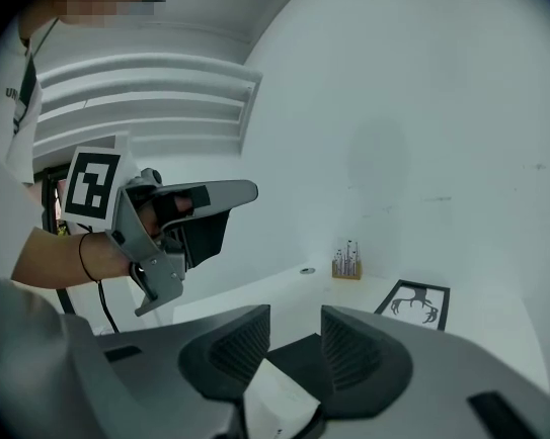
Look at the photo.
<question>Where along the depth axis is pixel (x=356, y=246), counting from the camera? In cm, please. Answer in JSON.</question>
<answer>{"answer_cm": 45.7}</answer>
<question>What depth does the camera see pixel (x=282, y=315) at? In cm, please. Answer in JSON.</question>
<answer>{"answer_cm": 33.6}</answer>
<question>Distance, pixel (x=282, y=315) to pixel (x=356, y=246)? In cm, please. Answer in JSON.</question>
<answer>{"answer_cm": 31.9}</answer>
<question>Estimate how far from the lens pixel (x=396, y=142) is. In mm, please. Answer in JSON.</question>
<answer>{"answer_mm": 320}</answer>
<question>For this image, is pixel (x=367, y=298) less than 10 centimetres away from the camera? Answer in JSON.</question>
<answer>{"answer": false}</answer>
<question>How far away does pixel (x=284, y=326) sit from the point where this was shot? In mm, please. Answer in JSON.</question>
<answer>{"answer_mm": 293}</answer>
